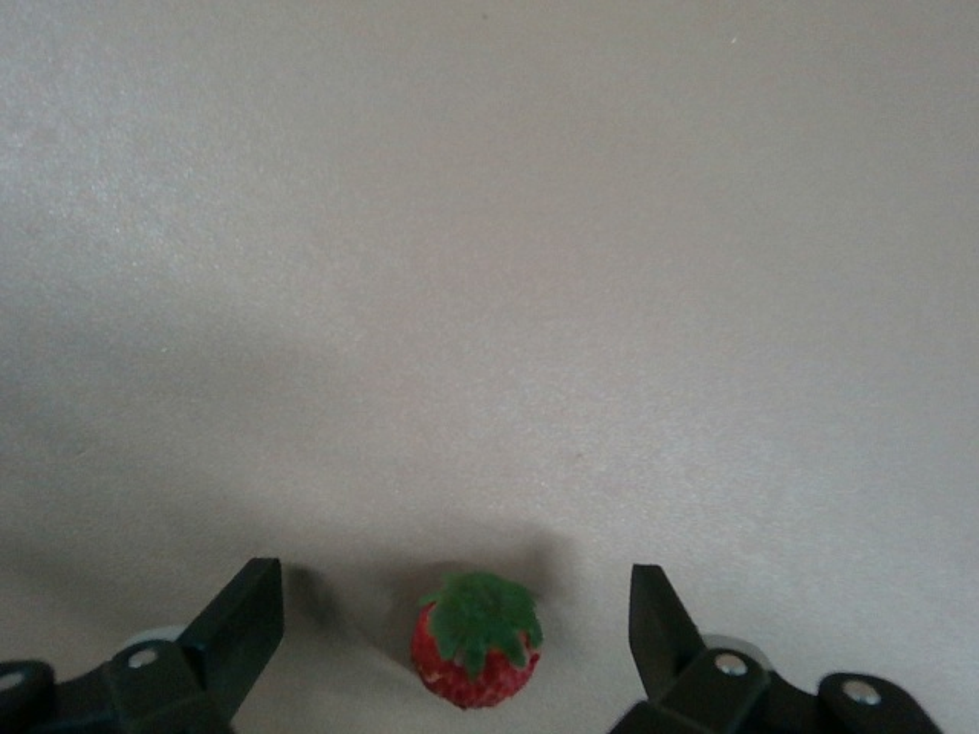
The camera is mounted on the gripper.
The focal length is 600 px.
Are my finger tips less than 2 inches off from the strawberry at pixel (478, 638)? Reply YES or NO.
YES

